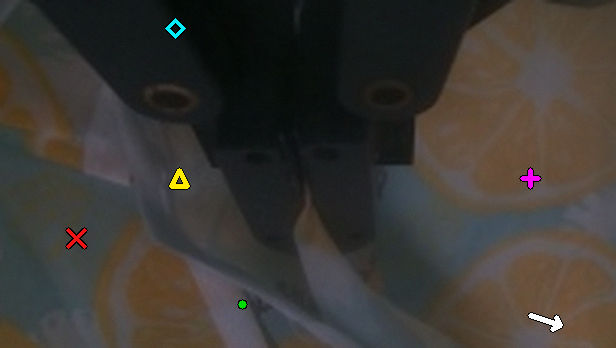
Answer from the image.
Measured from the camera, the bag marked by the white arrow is 11.7 cm away.
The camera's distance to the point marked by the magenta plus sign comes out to 10.5 cm.
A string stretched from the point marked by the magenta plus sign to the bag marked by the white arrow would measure 3.2 cm.
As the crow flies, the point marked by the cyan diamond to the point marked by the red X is 6.0 cm.
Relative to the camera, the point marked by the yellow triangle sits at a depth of 10.3 cm.
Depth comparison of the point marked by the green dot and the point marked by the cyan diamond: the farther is the point marked by the green dot.
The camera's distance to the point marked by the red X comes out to 11.2 cm.
